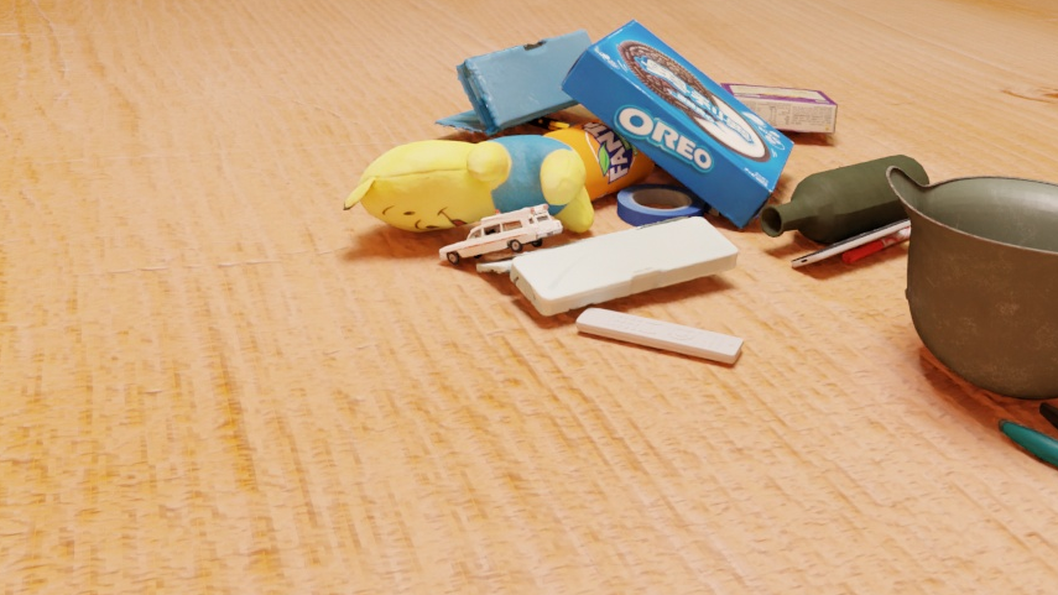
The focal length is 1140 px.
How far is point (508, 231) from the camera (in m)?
0.97
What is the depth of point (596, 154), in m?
1.14
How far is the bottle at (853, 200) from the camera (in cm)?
113.3
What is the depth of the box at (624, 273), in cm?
99.0
